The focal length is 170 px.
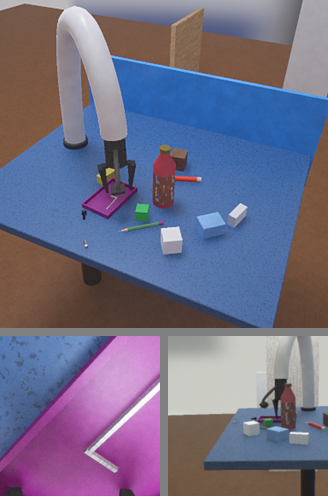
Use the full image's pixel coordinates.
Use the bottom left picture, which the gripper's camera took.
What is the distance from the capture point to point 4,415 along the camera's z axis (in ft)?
0.298

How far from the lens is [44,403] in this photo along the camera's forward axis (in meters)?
0.087

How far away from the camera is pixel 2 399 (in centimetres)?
8.7

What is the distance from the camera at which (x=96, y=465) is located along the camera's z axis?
0.321ft

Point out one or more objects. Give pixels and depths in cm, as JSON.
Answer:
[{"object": "hex key", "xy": [131, 410], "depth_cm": 7.8}]
